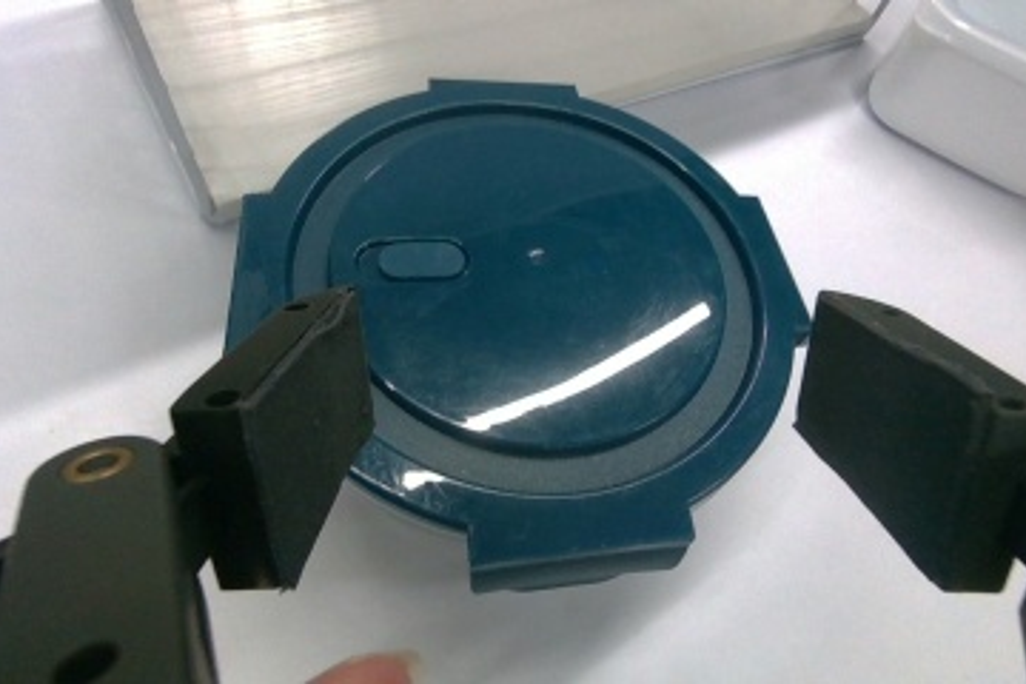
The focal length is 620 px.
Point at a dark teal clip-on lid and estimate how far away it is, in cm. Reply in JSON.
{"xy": [562, 263], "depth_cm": 16.9}
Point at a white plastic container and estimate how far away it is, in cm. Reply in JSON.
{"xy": [1013, 78], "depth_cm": 28.9}
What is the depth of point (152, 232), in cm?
23.1
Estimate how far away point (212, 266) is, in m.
0.227
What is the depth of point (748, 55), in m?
0.340
